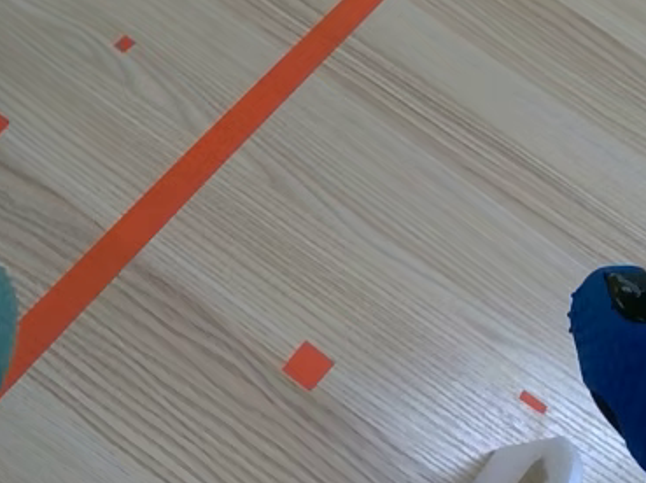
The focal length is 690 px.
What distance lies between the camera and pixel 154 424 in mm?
326

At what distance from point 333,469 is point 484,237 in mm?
157

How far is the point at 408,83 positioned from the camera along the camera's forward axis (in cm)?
42.9

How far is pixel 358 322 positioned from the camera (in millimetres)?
361

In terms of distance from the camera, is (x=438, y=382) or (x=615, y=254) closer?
(x=438, y=382)

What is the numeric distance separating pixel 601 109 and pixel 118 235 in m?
0.313

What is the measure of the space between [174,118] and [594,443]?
29.2cm

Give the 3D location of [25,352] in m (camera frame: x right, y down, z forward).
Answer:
(-0.141, 0.053, 0.330)

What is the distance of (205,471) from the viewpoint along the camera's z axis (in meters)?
0.321

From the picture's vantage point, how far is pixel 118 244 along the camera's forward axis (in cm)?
35.9

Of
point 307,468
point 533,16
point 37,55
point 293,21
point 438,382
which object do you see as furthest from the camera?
point 533,16

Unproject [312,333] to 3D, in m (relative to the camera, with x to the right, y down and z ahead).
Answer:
(-0.005, 0.048, 0.355)

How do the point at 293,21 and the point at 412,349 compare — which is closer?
the point at 412,349

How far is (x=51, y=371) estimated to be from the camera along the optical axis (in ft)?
1.078

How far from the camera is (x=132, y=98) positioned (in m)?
0.395

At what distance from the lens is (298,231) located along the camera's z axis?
14.85 inches

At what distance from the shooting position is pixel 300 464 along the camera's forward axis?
12.91 inches

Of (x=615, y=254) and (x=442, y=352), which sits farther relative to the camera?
(x=615, y=254)

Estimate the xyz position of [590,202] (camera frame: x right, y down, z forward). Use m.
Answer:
(0.165, -0.024, 0.414)

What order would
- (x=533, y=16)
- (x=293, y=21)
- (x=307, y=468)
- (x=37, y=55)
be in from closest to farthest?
(x=307, y=468)
(x=37, y=55)
(x=293, y=21)
(x=533, y=16)

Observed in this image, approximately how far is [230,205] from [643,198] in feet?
0.839

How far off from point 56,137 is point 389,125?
7.40 inches

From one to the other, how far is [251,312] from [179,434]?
0.070 m
